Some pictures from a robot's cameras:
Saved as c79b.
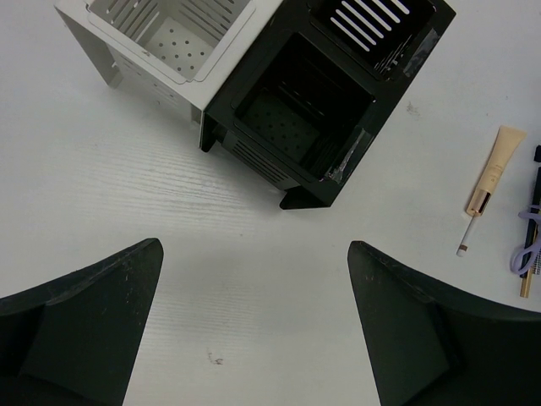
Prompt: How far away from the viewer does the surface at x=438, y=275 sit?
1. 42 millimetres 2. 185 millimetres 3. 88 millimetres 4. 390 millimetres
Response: 4

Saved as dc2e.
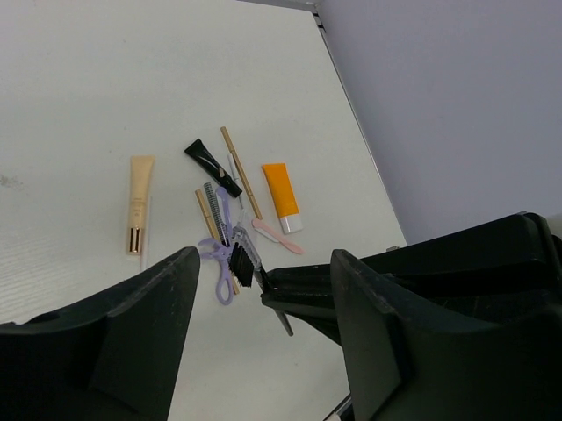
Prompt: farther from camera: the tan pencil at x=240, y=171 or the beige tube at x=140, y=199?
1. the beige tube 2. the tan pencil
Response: 2

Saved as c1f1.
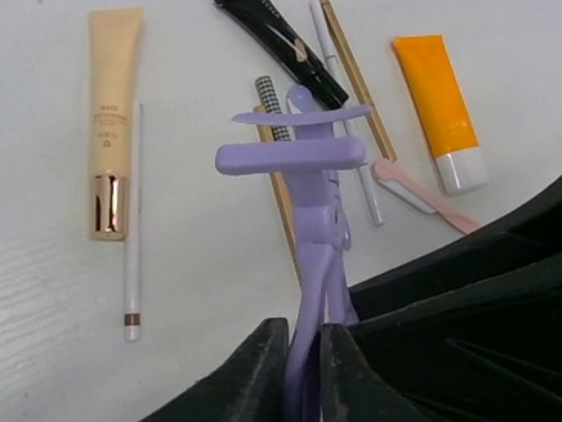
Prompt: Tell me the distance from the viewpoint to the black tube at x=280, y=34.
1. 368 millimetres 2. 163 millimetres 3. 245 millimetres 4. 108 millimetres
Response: 1

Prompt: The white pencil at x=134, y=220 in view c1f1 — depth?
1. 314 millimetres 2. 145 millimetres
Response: 1

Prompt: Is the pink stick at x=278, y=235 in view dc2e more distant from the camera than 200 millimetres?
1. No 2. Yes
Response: 2

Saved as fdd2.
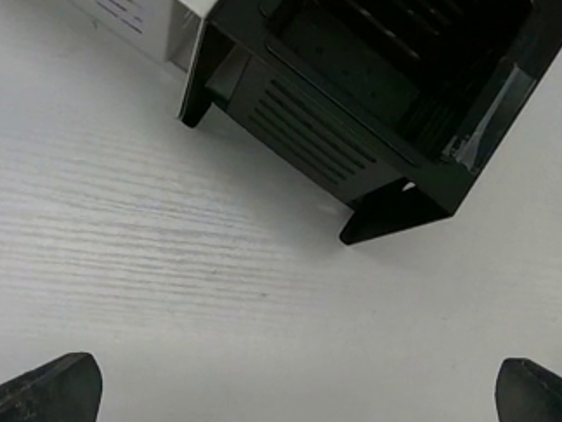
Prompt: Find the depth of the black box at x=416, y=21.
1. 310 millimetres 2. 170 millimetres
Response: 1

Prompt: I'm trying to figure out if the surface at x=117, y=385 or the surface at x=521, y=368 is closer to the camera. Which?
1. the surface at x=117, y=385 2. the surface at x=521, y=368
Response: 2

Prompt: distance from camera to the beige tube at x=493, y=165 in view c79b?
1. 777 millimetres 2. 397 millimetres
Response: 2

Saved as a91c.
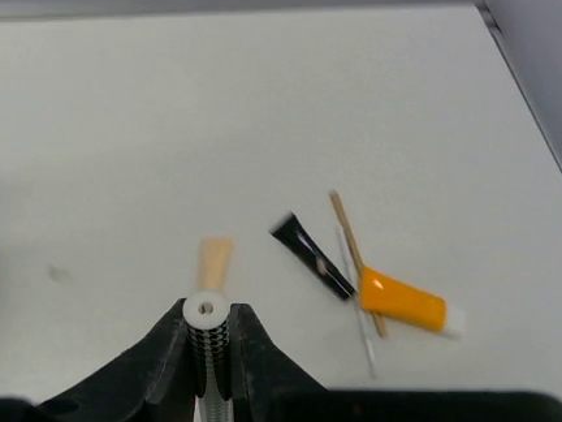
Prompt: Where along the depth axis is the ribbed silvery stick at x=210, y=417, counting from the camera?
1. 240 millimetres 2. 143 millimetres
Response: 2

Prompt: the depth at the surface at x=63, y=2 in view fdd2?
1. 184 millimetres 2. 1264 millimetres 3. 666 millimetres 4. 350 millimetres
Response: 4

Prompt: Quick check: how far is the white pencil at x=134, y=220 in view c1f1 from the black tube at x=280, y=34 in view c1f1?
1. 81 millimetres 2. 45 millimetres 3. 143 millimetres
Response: 3

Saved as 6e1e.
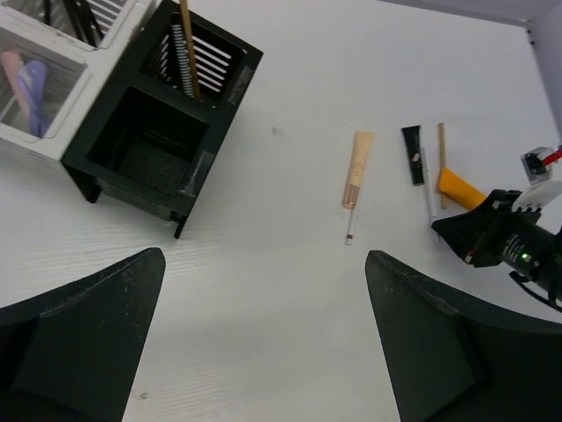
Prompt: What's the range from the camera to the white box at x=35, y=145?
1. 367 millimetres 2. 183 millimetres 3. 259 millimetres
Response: 3

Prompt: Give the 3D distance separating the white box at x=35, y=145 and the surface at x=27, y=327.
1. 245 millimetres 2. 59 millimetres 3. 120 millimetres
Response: 1

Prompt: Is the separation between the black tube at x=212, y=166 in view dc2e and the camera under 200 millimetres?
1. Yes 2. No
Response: 2

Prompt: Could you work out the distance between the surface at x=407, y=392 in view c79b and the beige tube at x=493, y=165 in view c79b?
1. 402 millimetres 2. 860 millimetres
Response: 1

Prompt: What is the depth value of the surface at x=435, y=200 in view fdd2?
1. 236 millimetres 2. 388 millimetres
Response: 1

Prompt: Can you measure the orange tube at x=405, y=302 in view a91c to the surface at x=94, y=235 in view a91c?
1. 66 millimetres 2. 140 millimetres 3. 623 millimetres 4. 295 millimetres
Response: 4

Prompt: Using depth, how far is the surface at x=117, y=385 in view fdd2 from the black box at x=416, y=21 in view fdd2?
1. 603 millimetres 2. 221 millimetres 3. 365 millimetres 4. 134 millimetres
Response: 2

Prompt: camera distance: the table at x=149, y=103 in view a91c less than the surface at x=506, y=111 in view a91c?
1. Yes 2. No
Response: 1

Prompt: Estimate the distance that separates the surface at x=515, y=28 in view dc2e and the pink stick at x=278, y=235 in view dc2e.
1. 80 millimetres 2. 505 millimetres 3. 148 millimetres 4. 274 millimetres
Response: 2

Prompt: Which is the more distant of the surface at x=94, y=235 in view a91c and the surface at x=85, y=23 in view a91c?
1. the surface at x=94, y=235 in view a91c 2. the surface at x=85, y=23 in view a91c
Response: 2

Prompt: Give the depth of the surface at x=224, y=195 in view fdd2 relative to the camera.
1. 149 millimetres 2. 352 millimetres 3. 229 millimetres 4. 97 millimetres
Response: 2

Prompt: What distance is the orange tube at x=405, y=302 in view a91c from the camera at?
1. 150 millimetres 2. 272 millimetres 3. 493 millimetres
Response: 3

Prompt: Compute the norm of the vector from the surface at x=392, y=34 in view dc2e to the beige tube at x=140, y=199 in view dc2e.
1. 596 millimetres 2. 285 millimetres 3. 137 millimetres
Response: 1

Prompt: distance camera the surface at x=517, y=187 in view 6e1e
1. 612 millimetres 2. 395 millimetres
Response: 1

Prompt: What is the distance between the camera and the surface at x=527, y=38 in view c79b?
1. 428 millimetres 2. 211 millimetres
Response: 1

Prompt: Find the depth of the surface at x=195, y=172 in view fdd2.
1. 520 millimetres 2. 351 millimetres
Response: 2

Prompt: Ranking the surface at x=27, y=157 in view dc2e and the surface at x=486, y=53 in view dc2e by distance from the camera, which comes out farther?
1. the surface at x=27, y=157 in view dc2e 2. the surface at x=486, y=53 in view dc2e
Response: 2

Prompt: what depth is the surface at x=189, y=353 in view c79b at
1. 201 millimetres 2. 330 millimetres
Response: 2

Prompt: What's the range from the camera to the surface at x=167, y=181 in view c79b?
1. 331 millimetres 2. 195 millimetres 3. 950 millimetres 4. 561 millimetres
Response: 1

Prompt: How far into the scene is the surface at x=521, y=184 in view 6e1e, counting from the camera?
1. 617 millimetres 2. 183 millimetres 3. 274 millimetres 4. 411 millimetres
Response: 1

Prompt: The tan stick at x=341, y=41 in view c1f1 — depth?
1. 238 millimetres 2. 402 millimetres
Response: 2

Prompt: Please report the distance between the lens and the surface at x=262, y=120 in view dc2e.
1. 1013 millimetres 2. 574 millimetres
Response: 2

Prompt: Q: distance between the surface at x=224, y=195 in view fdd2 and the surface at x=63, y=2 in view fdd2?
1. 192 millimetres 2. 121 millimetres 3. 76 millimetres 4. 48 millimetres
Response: 2

